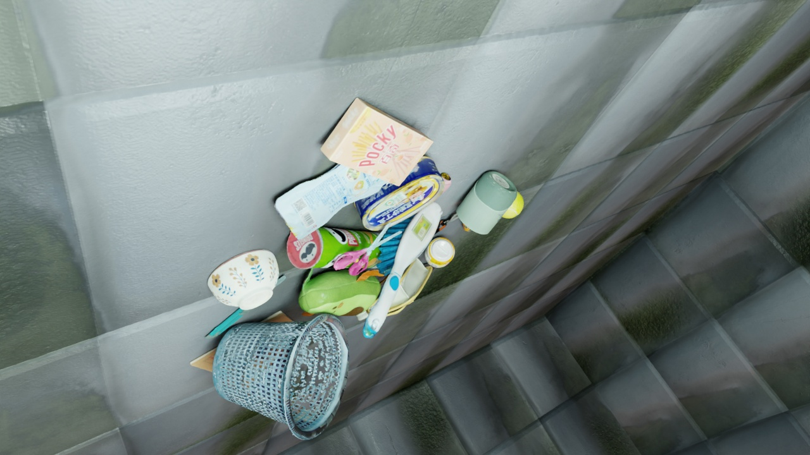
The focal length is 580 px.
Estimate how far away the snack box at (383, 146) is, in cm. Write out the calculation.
Edges: (336, 124), (413, 168)
Real span ≈ 11.9 cm
Span in the image = √((413 - 336)² + (168 - 124)²) = 89 px
Distance from the camera = focal length × real span / span in the image = 580 × 11.9 / 89 = 77.6 cm
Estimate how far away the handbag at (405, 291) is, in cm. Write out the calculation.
Edges: (358, 320), (422, 262)
Real span ≈ 19.0 cm
Span in the image = √((422 - 358)² + (320 - 262)²) = 86 px
Distance from the camera = focal length × real span / span in the image = 580 × 19.0 / 86 = 128.1 cm
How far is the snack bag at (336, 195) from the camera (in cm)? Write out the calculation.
Edges: (289, 230), (375, 177)
Real span ≈ 14.6 cm
Span in the image = √((375 - 289)² + (230 - 177)²) = 101 px
Distance from the camera = focal length × real span / span in the image = 580 × 14.6 / 101 = 83.8 cm
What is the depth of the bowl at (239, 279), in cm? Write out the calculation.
Edges: (207, 279), (278, 279)
Real span ≈ 11.3 cm
Span in the image = 278 - 207 = 71 px
Distance from the camera = focal length × real span / span in the image = 580 × 11.3 / 71 = 92.3 cm
